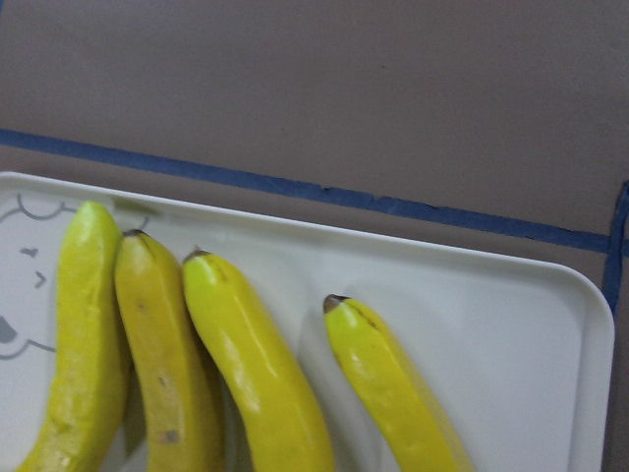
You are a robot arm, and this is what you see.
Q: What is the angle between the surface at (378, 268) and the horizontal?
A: about 1°
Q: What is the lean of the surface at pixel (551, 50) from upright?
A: about 90°
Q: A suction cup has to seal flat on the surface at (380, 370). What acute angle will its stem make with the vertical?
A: about 5°
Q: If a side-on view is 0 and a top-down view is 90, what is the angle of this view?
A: about 82°
